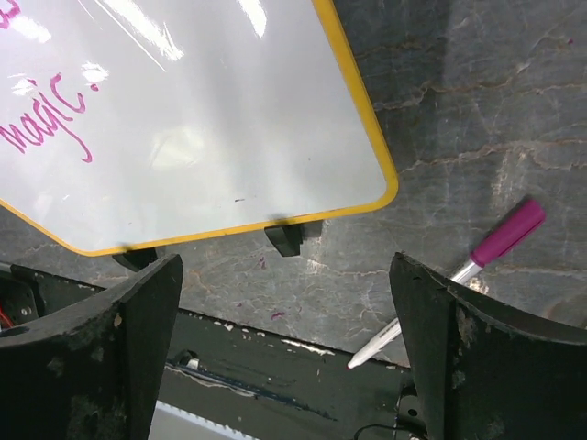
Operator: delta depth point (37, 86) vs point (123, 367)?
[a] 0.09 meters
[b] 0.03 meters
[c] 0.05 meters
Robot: [a] 0.09 meters
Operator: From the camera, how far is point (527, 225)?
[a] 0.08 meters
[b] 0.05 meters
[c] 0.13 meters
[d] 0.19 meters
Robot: [d] 0.19 meters
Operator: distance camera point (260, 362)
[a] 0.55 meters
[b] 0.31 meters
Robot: [b] 0.31 meters
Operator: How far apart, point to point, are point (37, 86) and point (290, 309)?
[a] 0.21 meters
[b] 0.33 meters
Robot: [a] 0.21 meters
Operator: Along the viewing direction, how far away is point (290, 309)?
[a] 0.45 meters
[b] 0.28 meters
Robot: [b] 0.28 meters
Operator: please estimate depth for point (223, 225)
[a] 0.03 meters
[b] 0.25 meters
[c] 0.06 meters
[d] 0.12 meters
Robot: [b] 0.25 meters
